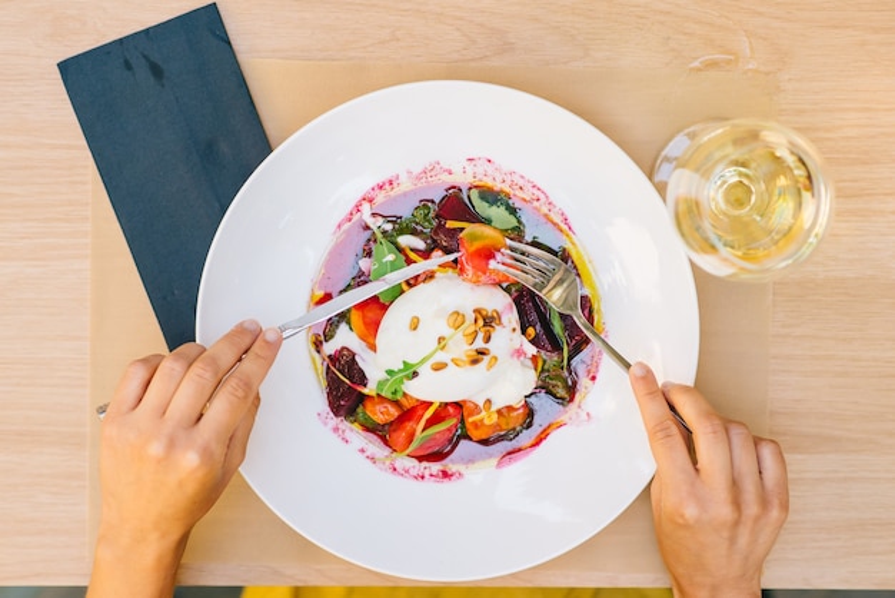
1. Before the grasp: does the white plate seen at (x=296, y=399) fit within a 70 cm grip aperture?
yep
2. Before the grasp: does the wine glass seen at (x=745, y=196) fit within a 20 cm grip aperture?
yep
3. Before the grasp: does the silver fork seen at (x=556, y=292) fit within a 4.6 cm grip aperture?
yep
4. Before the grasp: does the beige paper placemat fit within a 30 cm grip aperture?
nope
